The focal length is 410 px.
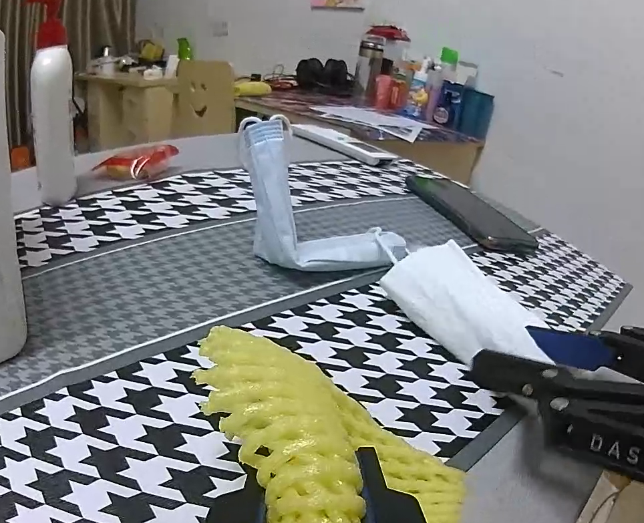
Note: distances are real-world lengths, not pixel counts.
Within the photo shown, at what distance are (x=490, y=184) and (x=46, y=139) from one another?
1.179 m

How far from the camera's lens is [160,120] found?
5.583ft

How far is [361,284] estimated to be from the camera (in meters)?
0.262

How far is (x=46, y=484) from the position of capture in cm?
10.9

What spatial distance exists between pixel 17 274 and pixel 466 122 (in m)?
1.201

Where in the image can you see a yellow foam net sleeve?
[304, 457]

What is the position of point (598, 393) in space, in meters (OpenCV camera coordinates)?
(0.109, 0.045, 0.129)

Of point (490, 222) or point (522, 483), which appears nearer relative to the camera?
point (522, 483)

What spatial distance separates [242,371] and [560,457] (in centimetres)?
15.8

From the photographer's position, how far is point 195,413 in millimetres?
153

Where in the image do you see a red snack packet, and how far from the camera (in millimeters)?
(137,159), 378 millimeters

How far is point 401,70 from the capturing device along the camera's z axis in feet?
4.038

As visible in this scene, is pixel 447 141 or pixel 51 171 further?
pixel 447 141

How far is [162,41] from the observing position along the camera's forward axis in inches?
103.24

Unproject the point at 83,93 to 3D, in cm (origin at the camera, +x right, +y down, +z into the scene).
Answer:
(-171.5, -135.6, 253.4)

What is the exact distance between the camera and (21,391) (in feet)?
0.468

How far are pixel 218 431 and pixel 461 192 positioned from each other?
406mm

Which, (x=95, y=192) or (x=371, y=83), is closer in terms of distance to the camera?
(x=95, y=192)

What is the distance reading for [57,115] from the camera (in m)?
0.286
